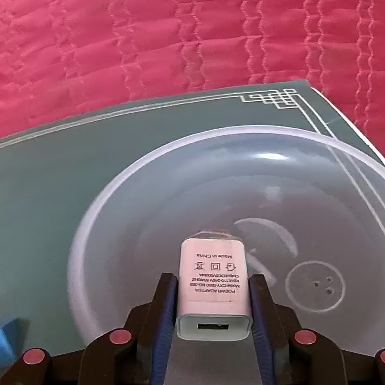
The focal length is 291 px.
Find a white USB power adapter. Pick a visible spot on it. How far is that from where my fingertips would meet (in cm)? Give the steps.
Where the fingertips would meet: at (212, 286), depth ≈ 12.9 cm
White USB power adapter: at (213, 286), depth ≈ 10.9 cm
Ahead = object depth - fingertip depth = 10.9 - 12.9 = -2.0 cm
Right of the fingertips ≈ 0.0 cm
Down from the fingertips ≈ -0.5 cm
Distance = √(ahead² + right² + down²) = √((-2.0)² + 0.0² + (-0.5)²) = 2.1 cm
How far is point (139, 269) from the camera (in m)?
0.19
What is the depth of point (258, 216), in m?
0.21
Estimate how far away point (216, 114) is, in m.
0.36
